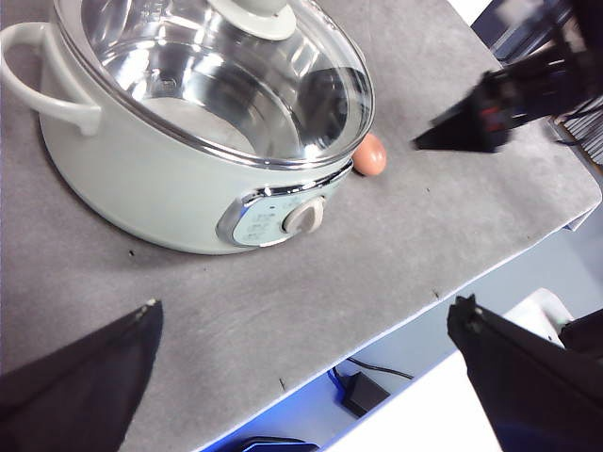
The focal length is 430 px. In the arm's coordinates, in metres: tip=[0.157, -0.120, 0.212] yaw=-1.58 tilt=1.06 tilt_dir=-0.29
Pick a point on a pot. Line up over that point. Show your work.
Pot: pixel (205, 122)
Where the gripper would land: (169, 438)
Error right in the picture ~ -0.023 m (as if seen from straight overhead; perspective puts the point's pixel right of the landing spot)
Error up in the picture ~ 0.281 m
Picture right, in the arm's axes = (cos(yaw), sin(yaw)) = (cos(-1.58), sin(-1.58)) = (-0.009, -1.000)
Picture up, in the arm's axes = (-sin(yaw), cos(yaw)) = (1.000, -0.009)
Move = error right * picture right + error up * picture up = -0.023 * (-0.009, -1.000) + 0.281 * (1.000, -0.009) = (0.281, 0.020) m
Target = tip + move = (0.157, -0.120) + (0.281, 0.020) = (0.438, -0.100) m
Length of the move = sqrt(0.281**2 + 0.020**2) = 0.282 m
Already lined up (within 0.02 m)? 0.282 >= 0.02, so no
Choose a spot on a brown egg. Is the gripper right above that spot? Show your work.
Brown egg: pixel (369, 157)
Where the gripper would land: (169, 438)
Error right in the picture ~ 0.175 m
Error up in the picture ~ 0.322 m
Picture right, in the arm's axes = (cos(yaw), sin(yaw)) = (cos(-1.58), sin(-1.58)) = (-0.009, -1.000)
Picture up, in the arm's axes = (-sin(yaw), cos(yaw)) = (1.000, -0.009)
Move = error right * picture right + error up * picture up = 0.175 * (-0.009, -1.000) + 0.322 * (1.000, -0.009) = (0.320, -0.178) m
Target = tip + move = (0.157, -0.120) + (0.320, -0.178) = (0.477, -0.298) m
Length of the move = sqrt(0.320**2 + (-0.178)**2) = 0.366 m
Lined up (within 0.02 m)? 0.366 >= 0.02, so no
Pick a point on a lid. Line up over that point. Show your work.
Lid: pixel (285, 101)
Where the gripper would land: (169, 438)
Error right in the picture ~ 0.039 m
Error up in the picture ~ 0.281 m
Picture right, in the arm's axes = (cos(yaw), sin(yaw)) = (cos(-1.58), sin(-1.58)) = (-0.009, -1.000)
Picture up, in the arm's axes = (-sin(yaw), cos(yaw)) = (1.000, -0.009)
Move = error right * picture right + error up * picture up = 0.039 * (-0.009, -1.000) + 0.281 * (1.000, -0.009) = (0.281, -0.042) m
Target = tip + move = (0.157, -0.120) + (0.281, -0.042) = (0.438, -0.162) m
Length of the move = sqrt(0.281**2 + (-0.042)**2) = 0.284 m
Already lined up (within 0.02 m)? 0.284 >= 0.02, so no
